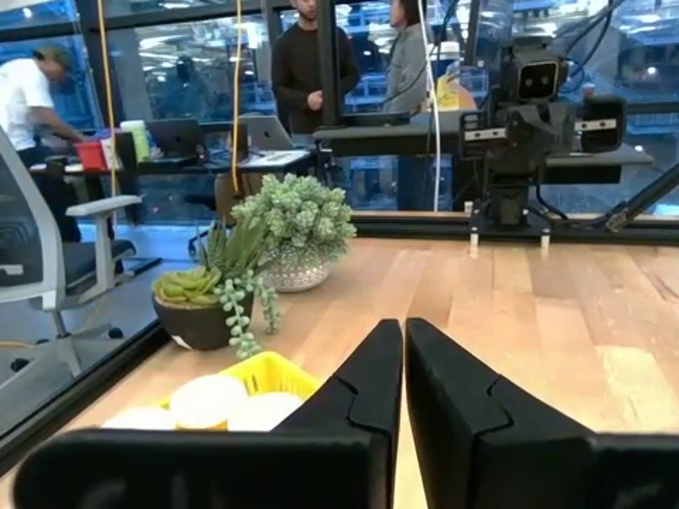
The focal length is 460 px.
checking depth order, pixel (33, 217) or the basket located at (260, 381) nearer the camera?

the basket located at (260, 381)

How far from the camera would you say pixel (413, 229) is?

0.77 m

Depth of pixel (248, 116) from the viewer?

2.44 m

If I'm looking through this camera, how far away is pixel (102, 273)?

1.71 m

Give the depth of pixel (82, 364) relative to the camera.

1.92 m

